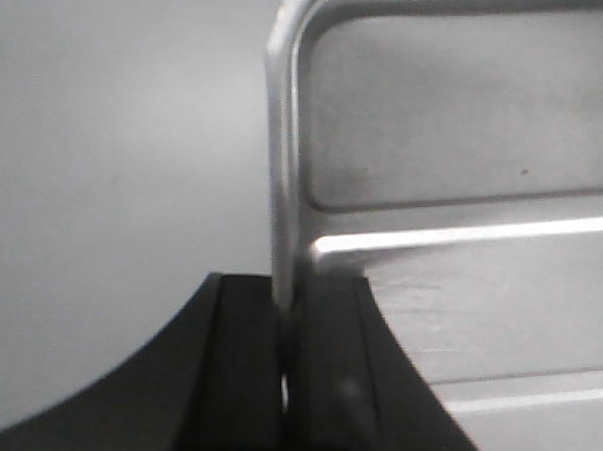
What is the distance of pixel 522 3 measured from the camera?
0.454 feet

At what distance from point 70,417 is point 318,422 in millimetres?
30

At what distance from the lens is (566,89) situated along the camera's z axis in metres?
0.145

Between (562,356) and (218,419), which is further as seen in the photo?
(562,356)

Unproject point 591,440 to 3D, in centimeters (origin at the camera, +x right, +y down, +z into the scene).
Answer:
(8.0, 5.9, 17.7)

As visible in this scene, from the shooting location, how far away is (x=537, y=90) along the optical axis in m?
0.145

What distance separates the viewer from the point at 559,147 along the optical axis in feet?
0.487

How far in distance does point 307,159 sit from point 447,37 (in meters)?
0.042

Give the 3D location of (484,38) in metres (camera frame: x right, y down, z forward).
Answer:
(0.042, -0.043, 0.140)

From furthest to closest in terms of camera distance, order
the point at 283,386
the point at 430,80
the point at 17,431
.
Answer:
the point at 430,80 → the point at 283,386 → the point at 17,431

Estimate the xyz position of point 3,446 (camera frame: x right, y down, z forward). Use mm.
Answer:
(-27, 20, 56)

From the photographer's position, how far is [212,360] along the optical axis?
3.52 inches

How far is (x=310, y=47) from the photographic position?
133 millimetres

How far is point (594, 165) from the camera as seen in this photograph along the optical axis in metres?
0.151

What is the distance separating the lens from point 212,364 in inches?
3.50

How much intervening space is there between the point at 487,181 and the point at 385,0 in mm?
50

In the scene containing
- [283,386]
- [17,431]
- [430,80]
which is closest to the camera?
[17,431]

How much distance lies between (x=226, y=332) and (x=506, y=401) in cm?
10.0

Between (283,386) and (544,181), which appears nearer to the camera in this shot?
(283,386)

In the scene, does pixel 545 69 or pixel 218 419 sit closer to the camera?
pixel 218 419

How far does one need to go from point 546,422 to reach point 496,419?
0.013 meters

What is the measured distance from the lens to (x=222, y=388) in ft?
0.277

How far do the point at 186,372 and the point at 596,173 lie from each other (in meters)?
0.116
